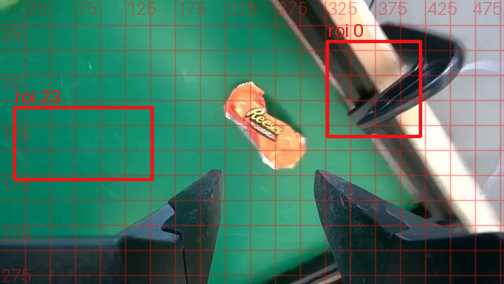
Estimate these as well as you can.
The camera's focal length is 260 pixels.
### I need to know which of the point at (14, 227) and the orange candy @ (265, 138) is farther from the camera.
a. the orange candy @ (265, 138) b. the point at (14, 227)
b

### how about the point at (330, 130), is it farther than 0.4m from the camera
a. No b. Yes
a

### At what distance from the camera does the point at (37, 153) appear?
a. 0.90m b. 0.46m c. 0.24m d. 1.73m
c

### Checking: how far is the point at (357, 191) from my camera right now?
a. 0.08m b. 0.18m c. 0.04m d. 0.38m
a

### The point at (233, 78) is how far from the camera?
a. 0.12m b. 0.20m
b

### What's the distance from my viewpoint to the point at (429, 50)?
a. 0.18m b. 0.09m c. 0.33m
a

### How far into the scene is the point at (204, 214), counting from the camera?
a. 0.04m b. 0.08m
b

